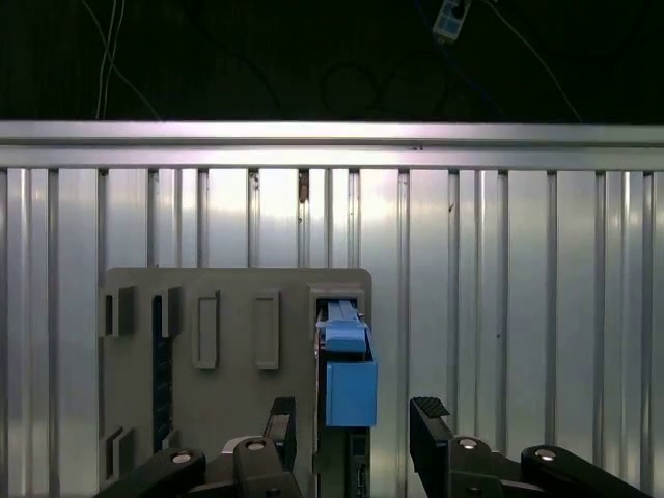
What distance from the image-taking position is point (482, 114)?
1152 millimetres

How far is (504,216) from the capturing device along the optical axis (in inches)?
13.11

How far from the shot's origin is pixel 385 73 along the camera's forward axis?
115.1 cm

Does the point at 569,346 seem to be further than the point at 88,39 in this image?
No

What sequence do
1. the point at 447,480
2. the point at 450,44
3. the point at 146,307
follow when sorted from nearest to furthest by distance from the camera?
1. the point at 447,480
2. the point at 146,307
3. the point at 450,44

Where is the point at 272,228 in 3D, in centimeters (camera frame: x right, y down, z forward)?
(-4.5, -2.0, 32.7)

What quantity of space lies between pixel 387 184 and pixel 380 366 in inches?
5.73

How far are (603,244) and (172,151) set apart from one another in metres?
0.355

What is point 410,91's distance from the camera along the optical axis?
3.777 ft

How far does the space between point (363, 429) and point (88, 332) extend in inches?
10.11

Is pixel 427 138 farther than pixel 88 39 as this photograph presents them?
No

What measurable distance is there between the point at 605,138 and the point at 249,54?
1.055 m

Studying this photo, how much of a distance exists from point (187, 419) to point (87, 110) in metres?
1.161

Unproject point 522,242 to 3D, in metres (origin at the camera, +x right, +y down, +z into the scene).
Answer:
(0.155, -0.009, 0.330)

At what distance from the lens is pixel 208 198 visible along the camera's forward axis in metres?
0.327

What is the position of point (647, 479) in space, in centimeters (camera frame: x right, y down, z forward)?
(25.8, 18.4, 33.1)

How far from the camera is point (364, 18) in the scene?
1.151 meters

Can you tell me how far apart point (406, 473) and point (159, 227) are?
280mm

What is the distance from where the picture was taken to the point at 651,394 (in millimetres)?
332

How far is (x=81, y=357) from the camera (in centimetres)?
32.6

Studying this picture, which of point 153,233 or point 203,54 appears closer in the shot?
point 153,233

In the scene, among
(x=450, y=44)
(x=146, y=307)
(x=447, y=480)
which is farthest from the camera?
(x=450, y=44)

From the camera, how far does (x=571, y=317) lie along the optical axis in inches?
13.04
